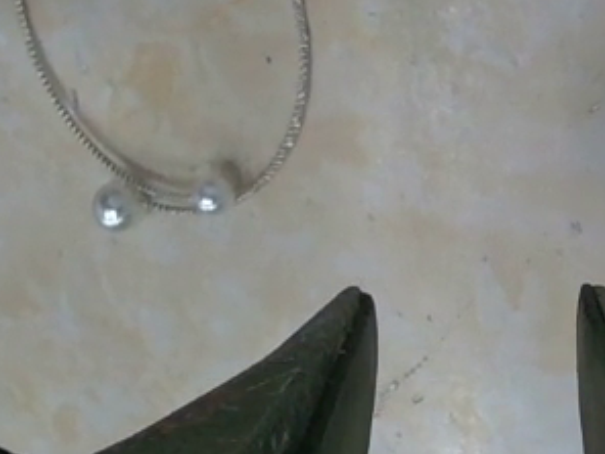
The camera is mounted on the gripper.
What's the z-distance of the point at (x=23, y=148) from the camera, in inches? Answer in a sentence. The depth of the point at (x=23, y=148) is 12.4 inches.
What's the z-distance of the point at (x=193, y=362) from the camera, in inches? Answer in a sentence. The depth of the point at (x=193, y=362) is 12.1 inches.
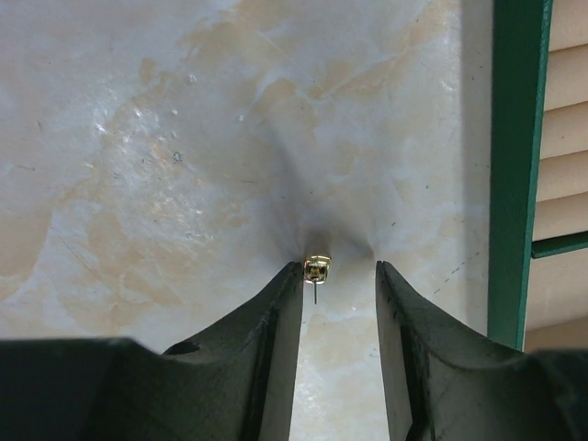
What's the z-distance of the point at (x=587, y=320) from the camera, in inches? Answer in a sentence. The depth of the point at (x=587, y=320) is 6.6 inches.
What's the z-distance of the point at (x=487, y=272) from the camera, in inches? Answer in a sentence. The depth of the point at (x=487, y=272) is 6.2 inches.
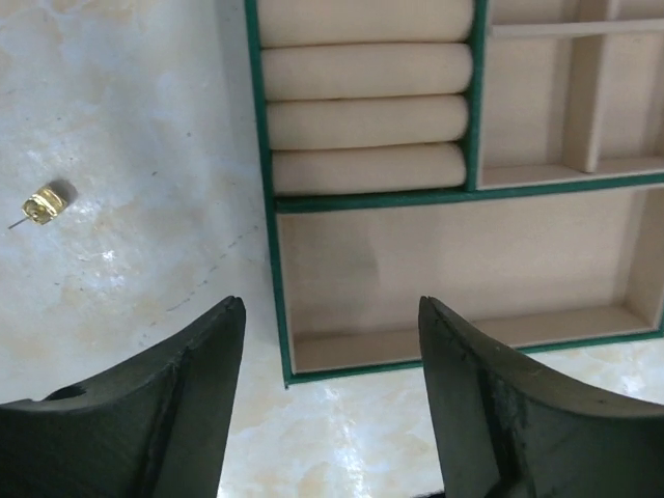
What's the z-distance of the point at (x=93, y=267) from the camera, in inches? Answer in a sentence. The depth of the point at (x=93, y=267) is 6.5 inches.
What's the z-distance of the point at (x=468, y=387) from the camera, in inches? Answer in a sentence. The depth of the point at (x=468, y=387) is 3.8 inches.
